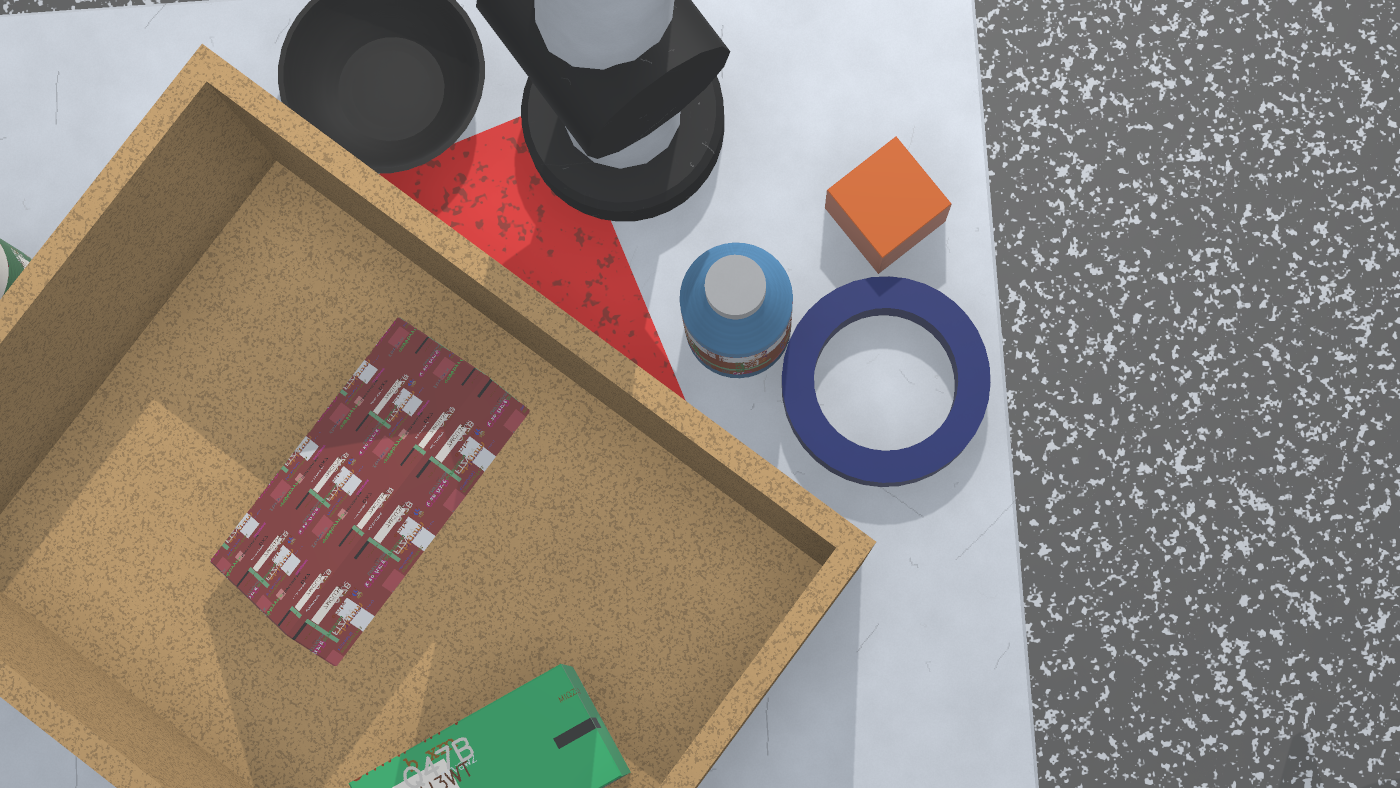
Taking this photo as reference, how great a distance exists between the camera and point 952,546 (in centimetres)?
128.8

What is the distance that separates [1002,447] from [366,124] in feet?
1.271

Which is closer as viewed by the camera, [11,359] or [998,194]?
[11,359]

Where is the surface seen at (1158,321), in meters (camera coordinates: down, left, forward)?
(-0.058, -0.367, 1.934)

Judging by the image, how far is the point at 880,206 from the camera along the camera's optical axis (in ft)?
4.152

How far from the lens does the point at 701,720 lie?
1.276 meters

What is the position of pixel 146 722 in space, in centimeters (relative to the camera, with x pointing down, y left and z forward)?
(16.8, 28.3, 123.5)

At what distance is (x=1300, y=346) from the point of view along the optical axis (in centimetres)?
192.8

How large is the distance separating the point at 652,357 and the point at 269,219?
0.222m

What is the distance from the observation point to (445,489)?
48.00 inches

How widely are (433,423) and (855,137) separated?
0.287 m

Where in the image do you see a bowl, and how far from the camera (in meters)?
(384, 76), 1.325 meters

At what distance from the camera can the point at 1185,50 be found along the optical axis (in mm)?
1963

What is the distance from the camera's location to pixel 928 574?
50.63 inches

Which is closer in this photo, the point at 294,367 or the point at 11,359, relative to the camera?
the point at 11,359

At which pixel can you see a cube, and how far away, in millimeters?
(887, 205), 1265 millimeters

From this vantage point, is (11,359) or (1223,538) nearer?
(11,359)

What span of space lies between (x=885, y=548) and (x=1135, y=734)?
675 millimetres

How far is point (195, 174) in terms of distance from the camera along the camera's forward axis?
1.225 m
